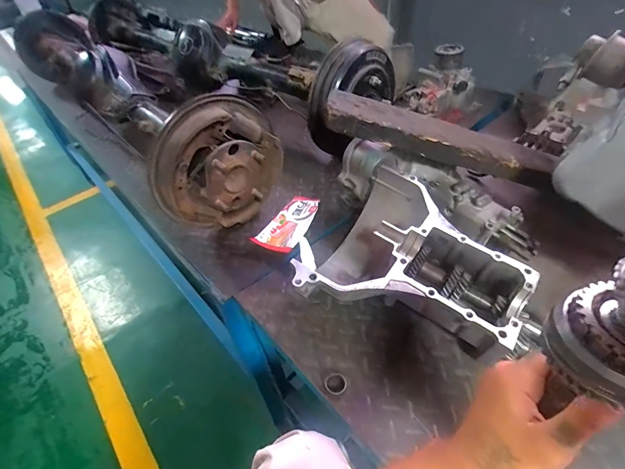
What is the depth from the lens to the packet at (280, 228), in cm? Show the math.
Opposite edges: (265, 248), (318, 199)
True size across the view ≈ 15.3 cm
Size in pixels = √((318 − 265)² + (248 − 199)²) = 72 px
Focal length ≈ 340 px
Depth = focal length × true size / size in pixels = 340 × 15.3 / 72 = 72.2 cm
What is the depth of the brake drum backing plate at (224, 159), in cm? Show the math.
Opposite edges: (148, 162), (283, 161)
True size across the view ≈ 26.8 cm
Size in pixels = √((283 − 148)² + (162 − 161)²) = 135 px
Depth = focal length × true size / size in pixels = 340 × 26.8 / 135 = 67.5 cm
